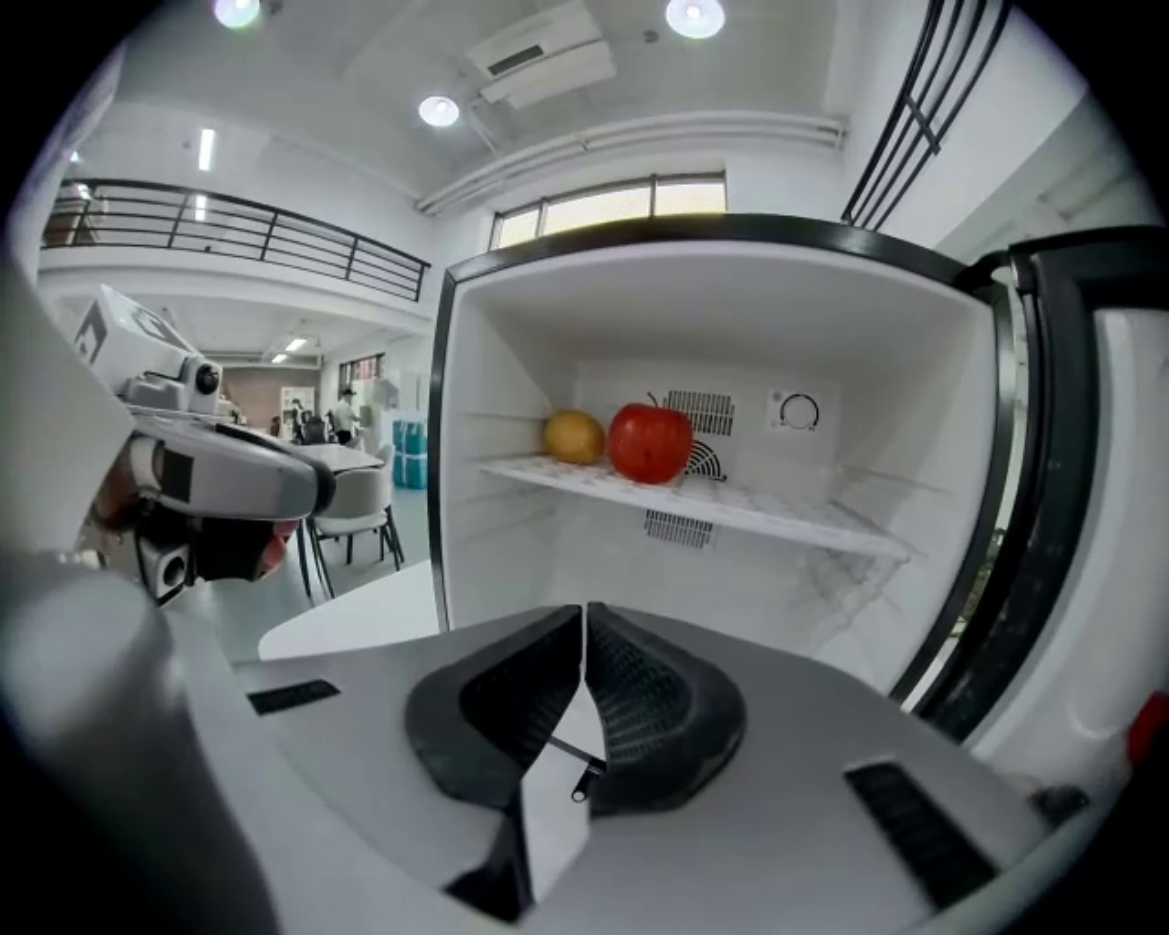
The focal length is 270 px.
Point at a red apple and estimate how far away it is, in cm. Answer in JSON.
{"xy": [651, 439], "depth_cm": 22.0}
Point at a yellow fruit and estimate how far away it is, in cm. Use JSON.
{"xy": [574, 437], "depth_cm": 28.1}
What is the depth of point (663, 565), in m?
0.360
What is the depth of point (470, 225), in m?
3.299
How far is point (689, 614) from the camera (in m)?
0.348
